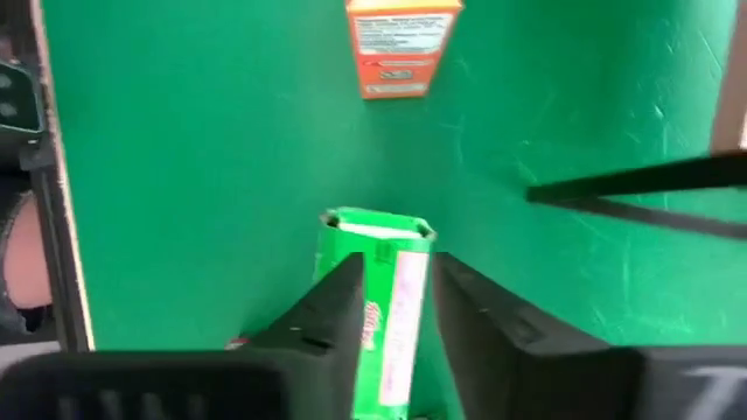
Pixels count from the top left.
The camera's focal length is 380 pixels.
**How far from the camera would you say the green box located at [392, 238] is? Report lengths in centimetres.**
12.4 cm or so.

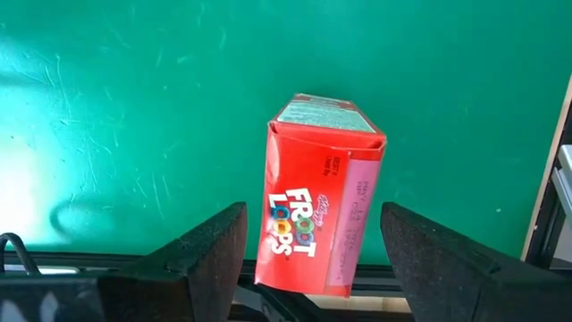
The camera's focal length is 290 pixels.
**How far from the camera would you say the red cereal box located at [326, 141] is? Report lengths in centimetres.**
9.9 cm or so.

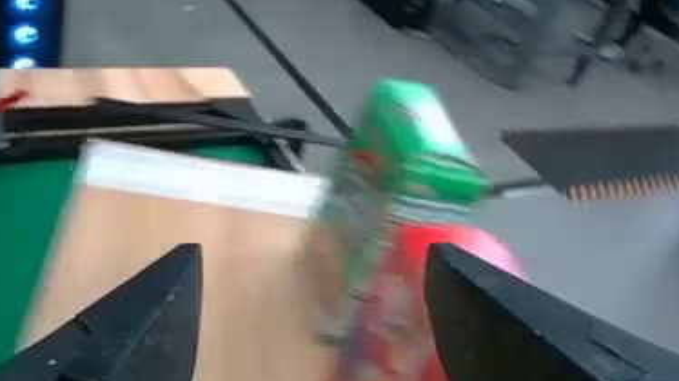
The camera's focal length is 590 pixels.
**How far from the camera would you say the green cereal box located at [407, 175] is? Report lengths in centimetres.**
24.8 cm or so.

